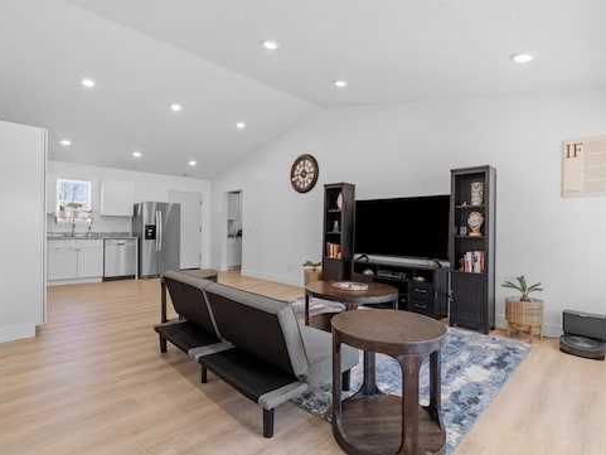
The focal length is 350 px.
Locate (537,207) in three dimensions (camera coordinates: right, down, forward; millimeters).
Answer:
(2546, -220, 3894)

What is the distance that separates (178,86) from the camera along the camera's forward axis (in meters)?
4.81

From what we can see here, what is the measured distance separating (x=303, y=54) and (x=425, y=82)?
1.44 metres

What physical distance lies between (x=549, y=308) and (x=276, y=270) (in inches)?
172

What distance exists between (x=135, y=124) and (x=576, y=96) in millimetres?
5845

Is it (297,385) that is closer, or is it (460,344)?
(297,385)

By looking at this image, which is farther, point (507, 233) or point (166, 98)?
point (166, 98)

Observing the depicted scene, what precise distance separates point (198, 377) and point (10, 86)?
4365mm

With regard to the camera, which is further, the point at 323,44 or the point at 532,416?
the point at 323,44

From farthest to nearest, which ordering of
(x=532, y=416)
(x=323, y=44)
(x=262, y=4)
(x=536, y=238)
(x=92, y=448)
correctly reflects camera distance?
(x=536, y=238)
(x=323, y=44)
(x=262, y=4)
(x=532, y=416)
(x=92, y=448)

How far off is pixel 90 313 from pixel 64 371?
187 cm

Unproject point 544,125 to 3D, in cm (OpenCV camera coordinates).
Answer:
(259, -110, 384)

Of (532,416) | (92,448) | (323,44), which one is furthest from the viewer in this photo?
(323,44)

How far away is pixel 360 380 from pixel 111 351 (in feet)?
7.26

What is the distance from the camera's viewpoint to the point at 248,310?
2075 mm

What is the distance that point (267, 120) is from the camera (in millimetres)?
6154

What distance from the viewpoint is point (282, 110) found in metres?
5.92

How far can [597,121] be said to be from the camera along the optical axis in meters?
3.55

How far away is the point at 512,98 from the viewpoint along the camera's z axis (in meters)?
4.05

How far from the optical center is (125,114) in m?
5.32

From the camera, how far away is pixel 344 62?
3642 mm

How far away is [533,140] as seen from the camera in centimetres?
392

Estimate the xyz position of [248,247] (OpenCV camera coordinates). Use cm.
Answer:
(-116, 43, 749)
